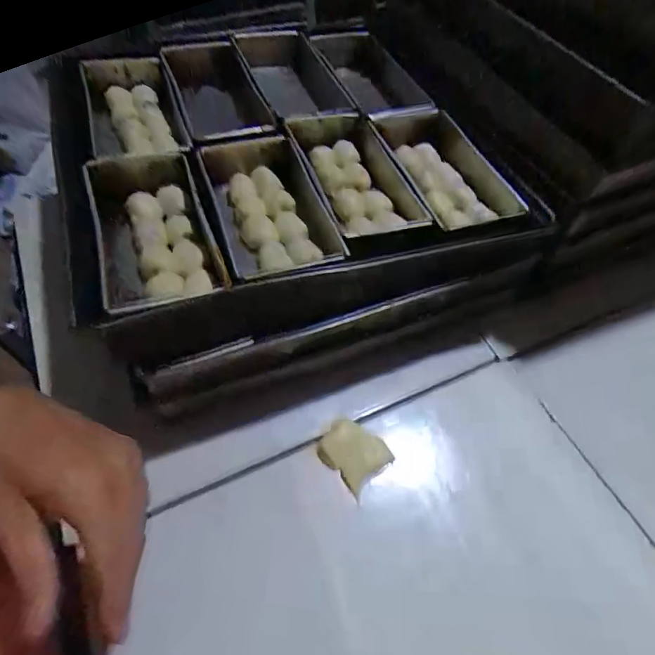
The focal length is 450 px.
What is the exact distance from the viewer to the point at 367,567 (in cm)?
39.8

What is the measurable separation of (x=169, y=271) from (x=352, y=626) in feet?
1.14

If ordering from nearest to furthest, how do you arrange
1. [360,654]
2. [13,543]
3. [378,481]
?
[13,543] → [360,654] → [378,481]

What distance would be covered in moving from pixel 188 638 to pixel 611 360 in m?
0.54

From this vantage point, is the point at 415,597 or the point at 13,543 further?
the point at 415,597

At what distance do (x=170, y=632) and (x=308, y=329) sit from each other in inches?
11.18

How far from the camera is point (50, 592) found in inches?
9.23

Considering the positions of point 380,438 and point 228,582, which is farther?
point 380,438

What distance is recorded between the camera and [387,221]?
508mm

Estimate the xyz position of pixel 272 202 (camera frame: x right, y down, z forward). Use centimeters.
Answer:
(-6.0, -13.7, 48.9)

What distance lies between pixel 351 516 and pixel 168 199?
0.37m

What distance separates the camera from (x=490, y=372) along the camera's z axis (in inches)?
21.10

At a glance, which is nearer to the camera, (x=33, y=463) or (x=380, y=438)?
(x=33, y=463)

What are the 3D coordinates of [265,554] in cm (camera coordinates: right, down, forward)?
(-5.7, 20.7, 41.1)

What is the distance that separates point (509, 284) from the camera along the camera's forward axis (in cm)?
49.1

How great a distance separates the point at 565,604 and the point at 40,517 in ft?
1.34

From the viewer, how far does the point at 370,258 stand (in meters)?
0.40

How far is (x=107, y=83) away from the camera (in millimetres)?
594

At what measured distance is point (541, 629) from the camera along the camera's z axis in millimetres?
370

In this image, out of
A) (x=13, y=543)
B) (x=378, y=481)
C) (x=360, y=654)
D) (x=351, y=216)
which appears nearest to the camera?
(x=13, y=543)

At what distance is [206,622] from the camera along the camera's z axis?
387 mm

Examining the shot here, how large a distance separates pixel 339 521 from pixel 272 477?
79mm

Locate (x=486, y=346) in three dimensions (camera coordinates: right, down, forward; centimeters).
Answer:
(19.2, 2.3, 54.1)
